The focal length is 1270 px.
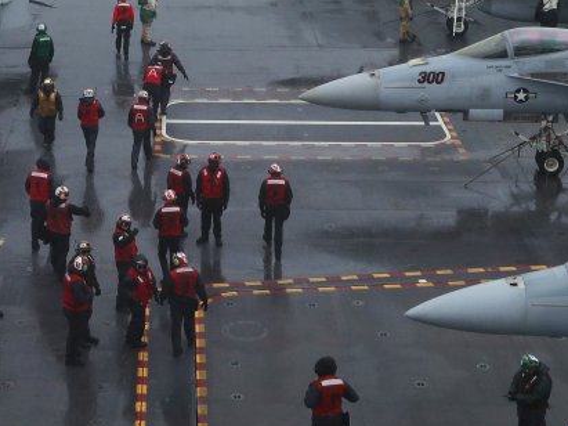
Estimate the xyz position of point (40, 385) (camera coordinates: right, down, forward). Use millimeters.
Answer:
(-3177, 2253, 16527)

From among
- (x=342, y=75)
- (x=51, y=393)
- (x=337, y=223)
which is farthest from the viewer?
(x=342, y=75)

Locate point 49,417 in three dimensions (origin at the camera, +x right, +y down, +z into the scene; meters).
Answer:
(-2.94, 2.55, 15.84)

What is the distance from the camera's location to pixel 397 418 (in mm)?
16199

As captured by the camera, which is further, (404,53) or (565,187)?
(404,53)

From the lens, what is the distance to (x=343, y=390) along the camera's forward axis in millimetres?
14272

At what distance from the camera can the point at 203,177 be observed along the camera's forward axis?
64.3 ft

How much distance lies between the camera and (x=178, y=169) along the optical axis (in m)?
19.6

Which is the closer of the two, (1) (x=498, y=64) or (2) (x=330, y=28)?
(1) (x=498, y=64)

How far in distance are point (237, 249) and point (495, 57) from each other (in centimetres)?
603

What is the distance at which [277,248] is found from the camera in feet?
66.2

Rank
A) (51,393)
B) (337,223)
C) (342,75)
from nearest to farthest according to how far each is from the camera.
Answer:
(51,393) < (337,223) < (342,75)

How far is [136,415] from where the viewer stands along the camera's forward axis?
15942mm

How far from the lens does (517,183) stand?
23203mm

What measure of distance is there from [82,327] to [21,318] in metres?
1.77

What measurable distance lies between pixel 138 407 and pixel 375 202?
749 cm

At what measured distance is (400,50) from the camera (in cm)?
2998

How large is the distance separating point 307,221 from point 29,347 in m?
5.87

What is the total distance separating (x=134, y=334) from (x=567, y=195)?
9140 mm

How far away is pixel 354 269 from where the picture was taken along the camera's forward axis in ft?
65.4

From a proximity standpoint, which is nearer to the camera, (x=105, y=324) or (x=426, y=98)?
(x=105, y=324)

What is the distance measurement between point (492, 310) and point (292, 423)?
282 centimetres

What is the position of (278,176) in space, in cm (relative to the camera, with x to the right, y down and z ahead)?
(-9, -56, 1949)
